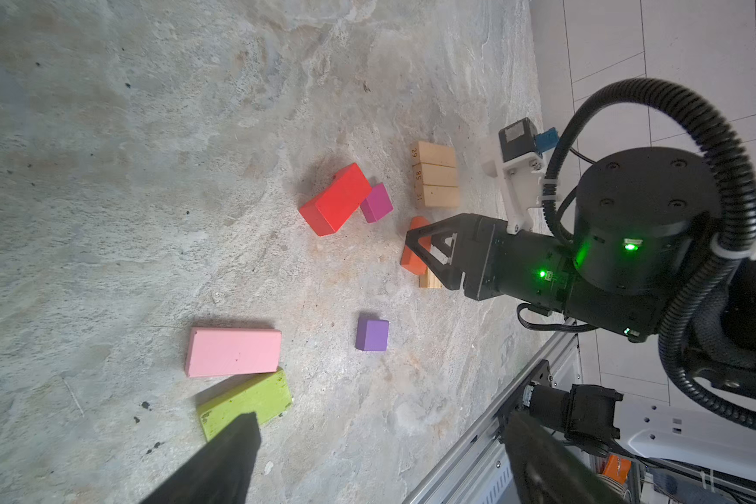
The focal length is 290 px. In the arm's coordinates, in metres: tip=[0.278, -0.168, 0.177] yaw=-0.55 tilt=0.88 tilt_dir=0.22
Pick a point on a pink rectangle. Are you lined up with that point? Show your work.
Pink rectangle: at (225, 351)
Going straight down, the gripper lands at: (238, 356)
Error right in the image ≈ -0.008 m
Error up in the image ≈ 0.004 m
Image right, in the arm's axes = (cos(yaw), sin(yaw)) = (cos(-0.55), sin(-0.55)) = (0.853, -0.523)
Image up, in the arm's axes = (-sin(yaw), cos(yaw)) = (0.523, 0.853)
Move = error right × image right + error up × image up = -0.008 × (0.853, -0.523) + 0.004 × (0.523, 0.853) = (-0.005, 0.008) m
New position = tip + move = (0.278, -0.168) + (-0.005, 0.008) = (0.273, -0.160) m
Distance to move = √((-0.005)² + 0.008²) = 0.009 m
Lined up (within 0.02 m)? 0.009 < 0.02, so yes
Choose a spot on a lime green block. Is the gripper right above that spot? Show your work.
Lime green block: at (263, 394)
Going straight down, the gripper lands at: (238, 356)
Error right in the image ≈ 0.019 m
Error up in the image ≈ -0.029 m
Image right, in the arm's axes = (cos(yaw), sin(yaw)) = (cos(-0.55), sin(-0.55)) = (0.853, -0.523)
Image up, in the arm's axes = (-sin(yaw), cos(yaw)) = (0.523, 0.853)
Move = error right × image right + error up × image up = 0.019 × (0.853, -0.523) + (-0.029) × (0.523, 0.853) = (0.001, -0.035) m
New position = tip + move = (0.278, -0.168) + (0.001, -0.035) = (0.279, -0.203) m
Distance to move = √(0.001² + (-0.035)²) = 0.035 m
Lined up (within 0.02 m)? 0.035 ≥ 0.02, so no
